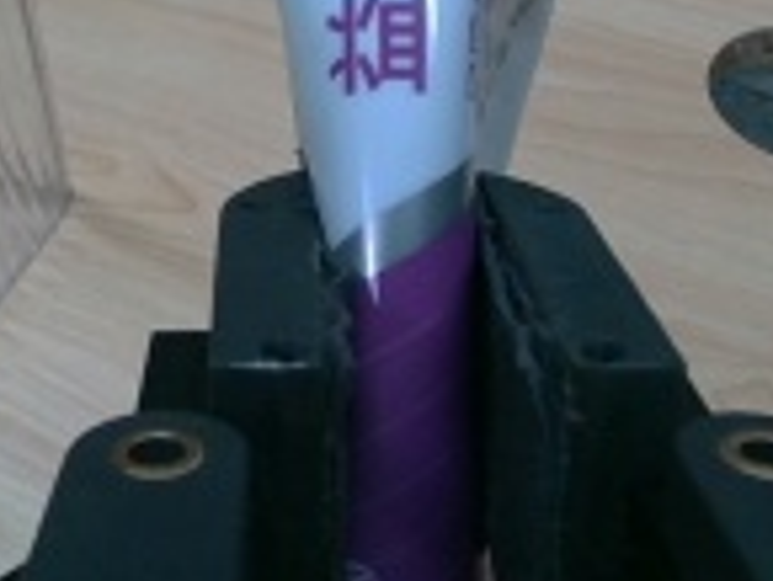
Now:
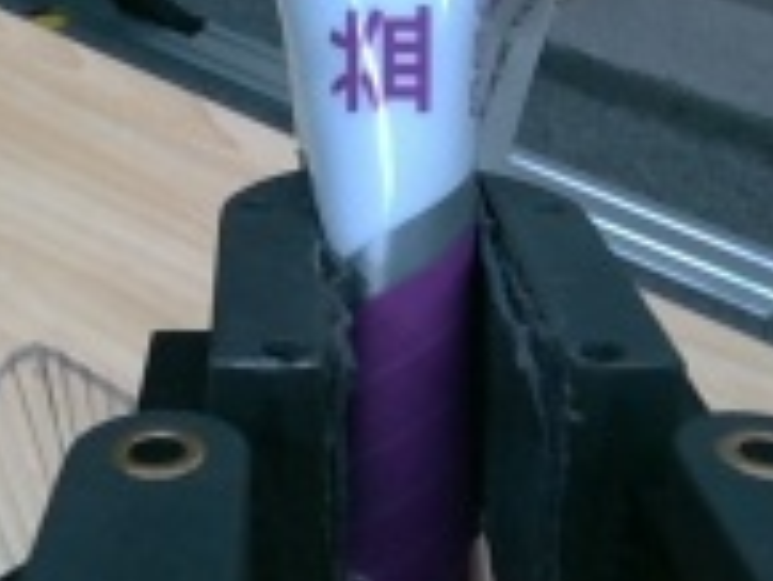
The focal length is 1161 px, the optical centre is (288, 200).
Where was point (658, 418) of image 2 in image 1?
on the gripper
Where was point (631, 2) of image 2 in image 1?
out of view
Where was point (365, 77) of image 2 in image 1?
moved
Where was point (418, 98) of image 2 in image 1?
moved
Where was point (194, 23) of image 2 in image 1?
out of view
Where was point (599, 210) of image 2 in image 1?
out of view
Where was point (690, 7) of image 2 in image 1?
out of view
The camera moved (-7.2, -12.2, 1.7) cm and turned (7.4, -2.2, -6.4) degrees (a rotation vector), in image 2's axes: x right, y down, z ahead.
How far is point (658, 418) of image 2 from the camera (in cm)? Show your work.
Same point in image 1: it moves with the camera, so can't triangulate
Depth ≈ 7.6 cm
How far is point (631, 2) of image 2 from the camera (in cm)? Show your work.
Same point in image 1: out of view, so can't triangulate
Depth ≈ 148.3 cm
